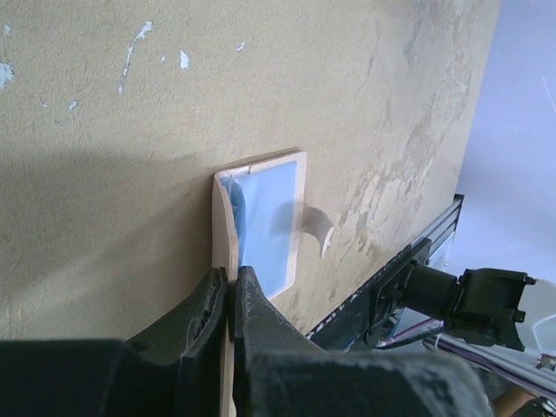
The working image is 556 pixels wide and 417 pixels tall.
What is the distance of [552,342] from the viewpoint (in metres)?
0.390

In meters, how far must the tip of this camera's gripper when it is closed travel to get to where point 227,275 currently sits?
0.020

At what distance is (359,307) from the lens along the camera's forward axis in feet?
1.414

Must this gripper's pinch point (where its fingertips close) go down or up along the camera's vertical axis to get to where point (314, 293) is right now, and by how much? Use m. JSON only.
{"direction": "down", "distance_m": 0.049}

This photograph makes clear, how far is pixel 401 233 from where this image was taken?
0.500m

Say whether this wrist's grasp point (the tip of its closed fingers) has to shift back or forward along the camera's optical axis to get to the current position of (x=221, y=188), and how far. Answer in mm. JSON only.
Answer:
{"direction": "forward", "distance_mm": 34}

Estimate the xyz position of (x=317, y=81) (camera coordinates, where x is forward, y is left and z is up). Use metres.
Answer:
(0.246, -0.025, 0.083)

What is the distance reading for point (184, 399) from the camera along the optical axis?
0.048m

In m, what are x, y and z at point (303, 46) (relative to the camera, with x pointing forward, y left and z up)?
(0.225, -0.015, 0.097)

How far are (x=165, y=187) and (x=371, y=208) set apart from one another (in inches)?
10.34

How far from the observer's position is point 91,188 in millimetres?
140

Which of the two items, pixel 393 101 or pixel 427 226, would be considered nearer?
pixel 393 101

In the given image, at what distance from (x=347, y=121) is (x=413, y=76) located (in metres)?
0.134

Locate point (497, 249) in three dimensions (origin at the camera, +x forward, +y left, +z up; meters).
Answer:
(0.707, -0.400, -0.076)

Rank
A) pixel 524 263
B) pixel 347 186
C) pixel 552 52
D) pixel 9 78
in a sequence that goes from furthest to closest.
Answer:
pixel 524 263 > pixel 552 52 > pixel 347 186 > pixel 9 78

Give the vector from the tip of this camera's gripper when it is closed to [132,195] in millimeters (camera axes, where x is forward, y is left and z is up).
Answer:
(9, 44, 32)

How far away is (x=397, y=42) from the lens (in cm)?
32.9

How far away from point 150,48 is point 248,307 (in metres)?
0.111

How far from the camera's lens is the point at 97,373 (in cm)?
3.0

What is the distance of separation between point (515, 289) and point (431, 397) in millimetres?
480

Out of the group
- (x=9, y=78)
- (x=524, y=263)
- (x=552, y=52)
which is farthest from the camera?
(x=524, y=263)

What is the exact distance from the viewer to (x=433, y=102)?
0.451 meters

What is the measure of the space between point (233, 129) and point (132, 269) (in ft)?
0.284

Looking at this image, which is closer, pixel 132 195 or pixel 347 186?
pixel 132 195

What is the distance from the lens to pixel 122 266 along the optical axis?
0.161 meters

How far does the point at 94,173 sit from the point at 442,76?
1.437 feet

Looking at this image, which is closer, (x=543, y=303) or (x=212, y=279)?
(x=212, y=279)
